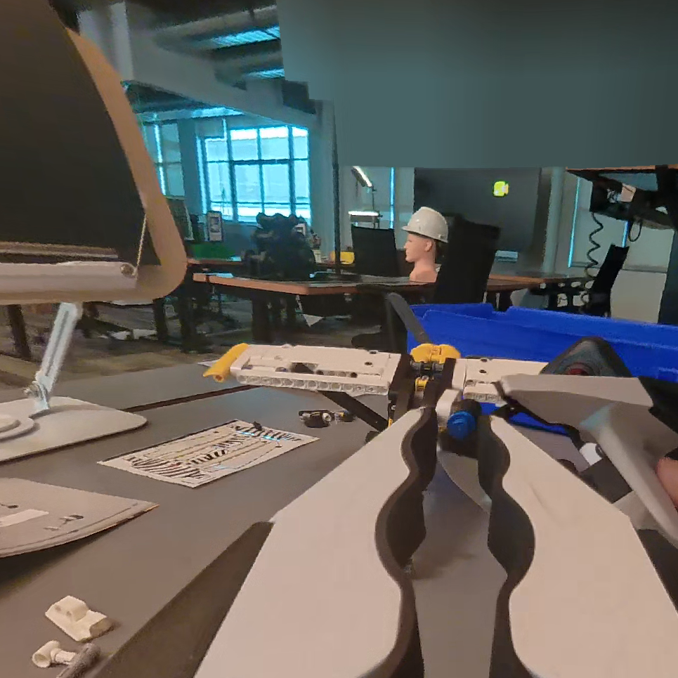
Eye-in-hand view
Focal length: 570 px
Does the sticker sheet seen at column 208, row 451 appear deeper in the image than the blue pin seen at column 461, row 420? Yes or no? Yes
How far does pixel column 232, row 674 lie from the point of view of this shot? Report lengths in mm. Approx. 67 millimetres
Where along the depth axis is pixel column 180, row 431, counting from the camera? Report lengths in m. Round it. Approx. 0.57 metres
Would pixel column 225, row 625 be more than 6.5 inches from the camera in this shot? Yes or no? No
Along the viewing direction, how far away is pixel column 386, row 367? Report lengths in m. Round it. Approx. 0.41 metres
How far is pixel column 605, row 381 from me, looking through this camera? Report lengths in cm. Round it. Approx. 17 centimetres
